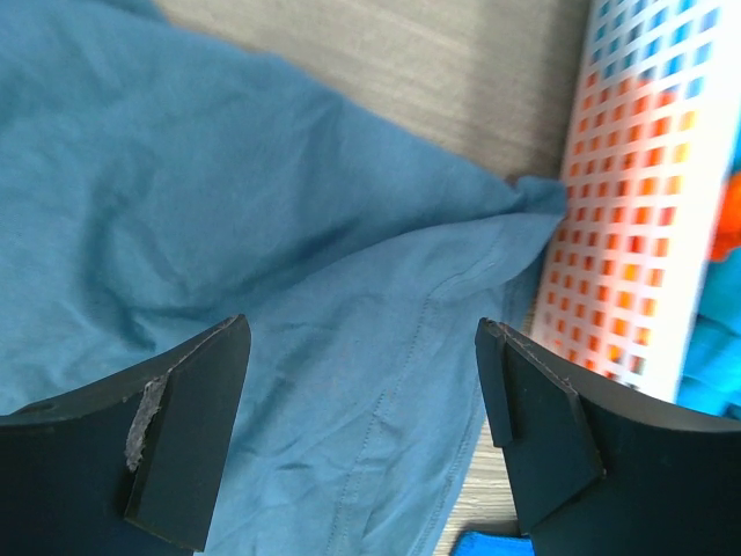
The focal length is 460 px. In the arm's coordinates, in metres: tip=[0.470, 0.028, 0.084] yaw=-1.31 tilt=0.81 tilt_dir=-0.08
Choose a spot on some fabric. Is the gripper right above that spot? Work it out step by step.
Fabric: pixel (189, 184)
Where the gripper would land: (326, 305)
Gap right in the image ≈ -0.054 m
Gap up in the image ≈ 0.051 m
Image right, in the arm's axes = (cos(yaw), sin(yaw)) = (cos(-1.31), sin(-1.31)) = (0.258, -0.966)
Image up, in the arm's axes = (-sin(yaw), cos(yaw)) = (0.966, 0.258)
Move = gap right · image right + gap up · image up = -0.054 · (0.258, -0.966) + 0.051 · (0.966, 0.258) = (0.035, 0.065) m
Target = tip + move = (0.470, 0.028) + (0.035, 0.065) = (0.505, 0.093) m
Length of the move = √(0.035² + 0.065²) = 0.074 m
Lined up (within 0.02 m)? 0.074 ≥ 0.02, so no
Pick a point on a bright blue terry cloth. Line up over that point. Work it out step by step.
Bright blue terry cloth: pixel (711, 379)
Where the gripper would land: (326, 305)
Gap right in the image ≈ 0.123 m
Gap up in the image ≈ -0.019 m
Image right, in the arm's axes = (cos(yaw), sin(yaw)) = (cos(-1.31), sin(-1.31)) = (0.258, -0.966)
Image up, in the arm's axes = (-sin(yaw), cos(yaw)) = (0.966, 0.258)
Move = gap right · image right + gap up · image up = 0.123 · (0.258, -0.966) + (-0.019) · (0.966, 0.258) = (0.013, -0.124) m
Target = tip + move = (0.470, 0.028) + (0.013, -0.124) = (0.483, -0.096) m
Length of the move = √(0.013² + (-0.124)²) = 0.125 m
Already lined up (within 0.02 m)? 0.125 ≥ 0.02, so no
